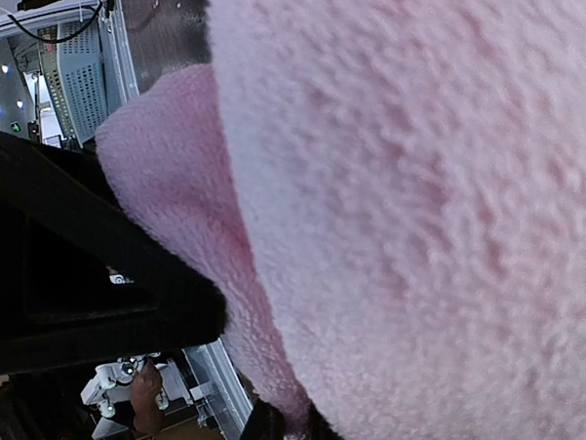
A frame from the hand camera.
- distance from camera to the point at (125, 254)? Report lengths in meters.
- I'd say 0.066 meters.
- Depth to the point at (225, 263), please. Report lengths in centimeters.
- The point at (225, 263) sits about 7.1 centimeters away.
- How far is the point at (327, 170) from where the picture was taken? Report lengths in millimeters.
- It's about 51 millimeters away.
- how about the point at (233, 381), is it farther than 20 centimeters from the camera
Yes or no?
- yes
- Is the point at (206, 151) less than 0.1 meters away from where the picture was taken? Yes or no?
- yes
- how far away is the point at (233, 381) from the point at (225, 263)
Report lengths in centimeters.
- It comes to 23.2 centimeters.
